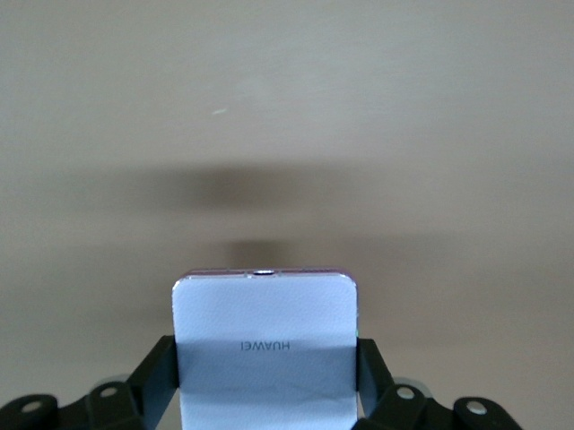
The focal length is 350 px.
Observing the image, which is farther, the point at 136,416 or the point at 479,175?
the point at 479,175

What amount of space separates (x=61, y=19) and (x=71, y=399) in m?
0.263

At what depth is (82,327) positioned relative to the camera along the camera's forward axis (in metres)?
0.248

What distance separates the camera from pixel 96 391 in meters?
0.108

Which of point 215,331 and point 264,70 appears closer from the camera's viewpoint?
point 215,331

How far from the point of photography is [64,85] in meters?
0.208

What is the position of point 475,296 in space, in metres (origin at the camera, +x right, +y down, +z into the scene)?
(0.136, 0.056, 0.252)

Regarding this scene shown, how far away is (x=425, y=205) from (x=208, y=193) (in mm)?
145

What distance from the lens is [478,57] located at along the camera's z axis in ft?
0.695

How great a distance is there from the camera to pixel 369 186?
230 millimetres

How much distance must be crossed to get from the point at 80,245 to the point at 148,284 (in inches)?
2.04

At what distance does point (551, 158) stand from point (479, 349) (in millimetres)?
148

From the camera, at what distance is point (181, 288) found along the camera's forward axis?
132 mm

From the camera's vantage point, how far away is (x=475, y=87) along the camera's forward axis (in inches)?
8.51

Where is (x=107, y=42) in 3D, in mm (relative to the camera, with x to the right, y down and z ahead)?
(-107, -104, 203)

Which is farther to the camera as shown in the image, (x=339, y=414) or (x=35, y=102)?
(x=35, y=102)

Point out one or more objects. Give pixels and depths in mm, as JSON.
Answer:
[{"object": "lilac-white phone", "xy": [265, 344], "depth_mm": 133}]

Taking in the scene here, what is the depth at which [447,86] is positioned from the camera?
21.5cm
